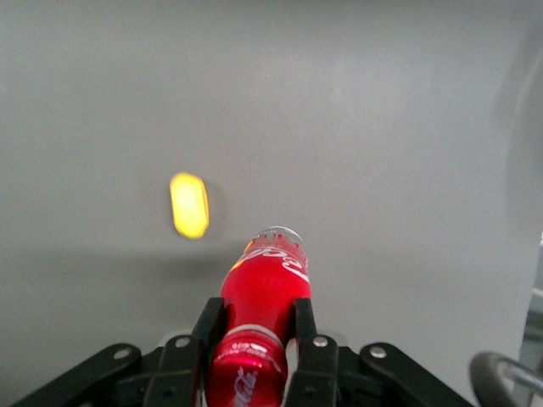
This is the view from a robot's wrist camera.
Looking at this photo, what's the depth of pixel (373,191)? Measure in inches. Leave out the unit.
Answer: 19
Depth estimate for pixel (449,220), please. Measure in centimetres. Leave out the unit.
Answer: 49
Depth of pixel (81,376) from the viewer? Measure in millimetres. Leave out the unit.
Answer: 94
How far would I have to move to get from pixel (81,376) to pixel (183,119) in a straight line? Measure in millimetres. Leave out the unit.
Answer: 383
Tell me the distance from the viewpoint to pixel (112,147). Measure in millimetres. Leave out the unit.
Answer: 429
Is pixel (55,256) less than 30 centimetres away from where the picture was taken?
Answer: no
